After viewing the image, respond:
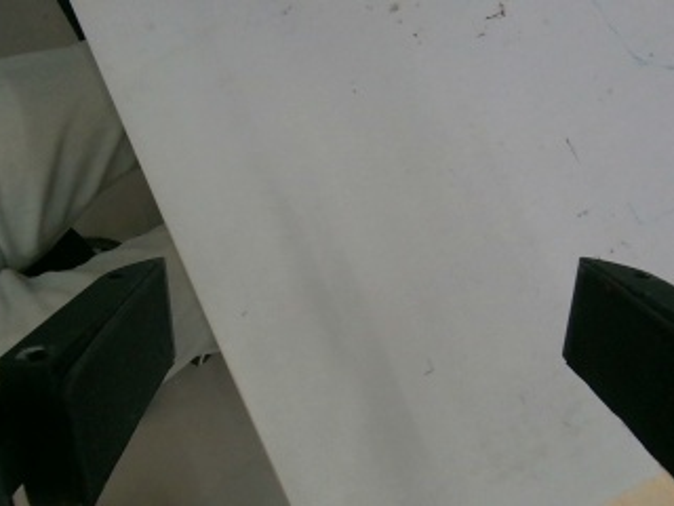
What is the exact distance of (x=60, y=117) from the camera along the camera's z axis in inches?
16.44

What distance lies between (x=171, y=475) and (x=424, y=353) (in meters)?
0.789

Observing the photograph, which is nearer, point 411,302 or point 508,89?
point 411,302

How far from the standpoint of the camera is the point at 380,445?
0.805 ft

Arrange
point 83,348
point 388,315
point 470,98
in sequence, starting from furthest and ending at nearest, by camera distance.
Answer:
1. point 470,98
2. point 388,315
3. point 83,348

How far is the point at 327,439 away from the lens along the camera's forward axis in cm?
24.6

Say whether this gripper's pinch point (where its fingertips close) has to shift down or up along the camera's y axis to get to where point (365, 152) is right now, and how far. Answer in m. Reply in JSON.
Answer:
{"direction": "up", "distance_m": 0.065}

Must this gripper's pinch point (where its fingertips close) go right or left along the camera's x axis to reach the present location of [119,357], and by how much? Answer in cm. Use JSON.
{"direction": "left", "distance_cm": 4.2}

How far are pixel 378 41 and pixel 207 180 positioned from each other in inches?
5.31

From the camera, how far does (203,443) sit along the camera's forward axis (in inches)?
33.91

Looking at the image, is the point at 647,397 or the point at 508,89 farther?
the point at 508,89

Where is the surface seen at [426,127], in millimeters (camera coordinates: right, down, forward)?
(53, -75, 273)

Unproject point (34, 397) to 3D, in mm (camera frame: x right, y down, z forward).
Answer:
(-41, 19, 60)

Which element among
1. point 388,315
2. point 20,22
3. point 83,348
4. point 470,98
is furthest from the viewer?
point 20,22

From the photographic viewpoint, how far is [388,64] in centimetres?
27.9

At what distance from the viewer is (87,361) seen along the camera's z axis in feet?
0.213

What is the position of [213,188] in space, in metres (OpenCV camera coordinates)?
(-0.072, -0.038, 0.267)

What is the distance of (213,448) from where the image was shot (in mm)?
860

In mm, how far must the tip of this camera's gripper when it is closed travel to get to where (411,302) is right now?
151

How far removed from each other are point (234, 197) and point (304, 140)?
0.053 metres

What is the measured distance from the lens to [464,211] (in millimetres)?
266

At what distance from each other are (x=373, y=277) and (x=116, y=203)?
77.9 cm

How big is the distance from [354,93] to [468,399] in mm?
187

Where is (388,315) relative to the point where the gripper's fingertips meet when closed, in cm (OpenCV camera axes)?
(2.3, 2.8, 14.4)

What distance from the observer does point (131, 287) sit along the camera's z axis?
81mm

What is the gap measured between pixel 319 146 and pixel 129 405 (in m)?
0.214
